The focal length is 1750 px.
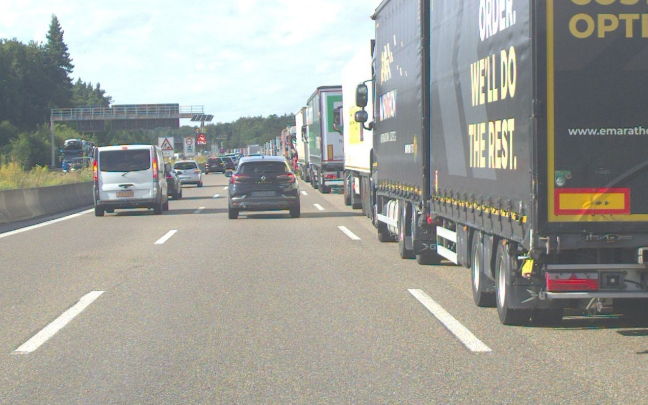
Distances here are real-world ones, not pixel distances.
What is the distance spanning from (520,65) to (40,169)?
3925 centimetres

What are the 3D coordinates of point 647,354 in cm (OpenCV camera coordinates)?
(247, 115, 1340)

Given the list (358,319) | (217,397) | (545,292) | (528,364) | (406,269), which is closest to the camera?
(217,397)

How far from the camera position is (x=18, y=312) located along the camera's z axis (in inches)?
676

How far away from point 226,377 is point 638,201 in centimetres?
333

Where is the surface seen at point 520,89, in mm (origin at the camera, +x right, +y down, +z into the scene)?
(1636, -940, 14594)

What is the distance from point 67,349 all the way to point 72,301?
457cm

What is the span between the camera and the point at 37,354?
13.6 meters

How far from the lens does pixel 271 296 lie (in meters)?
19.0

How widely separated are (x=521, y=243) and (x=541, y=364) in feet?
6.40

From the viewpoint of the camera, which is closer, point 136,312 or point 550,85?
point 550,85

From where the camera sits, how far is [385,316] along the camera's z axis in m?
16.5

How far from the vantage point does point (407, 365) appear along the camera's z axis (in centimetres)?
1298

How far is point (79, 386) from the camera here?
1175 cm

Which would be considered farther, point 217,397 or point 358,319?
point 358,319

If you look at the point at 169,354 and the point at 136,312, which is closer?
the point at 169,354

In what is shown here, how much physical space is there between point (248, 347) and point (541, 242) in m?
2.66

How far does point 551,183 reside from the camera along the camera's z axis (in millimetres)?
12951

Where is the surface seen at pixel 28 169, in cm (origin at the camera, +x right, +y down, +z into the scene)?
(-881, -97, 5186)

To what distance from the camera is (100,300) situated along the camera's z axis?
60.7ft

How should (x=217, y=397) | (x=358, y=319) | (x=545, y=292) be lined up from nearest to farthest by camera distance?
(x=217, y=397)
(x=545, y=292)
(x=358, y=319)

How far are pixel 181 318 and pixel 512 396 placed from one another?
5.87m

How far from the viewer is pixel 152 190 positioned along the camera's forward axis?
4768 centimetres
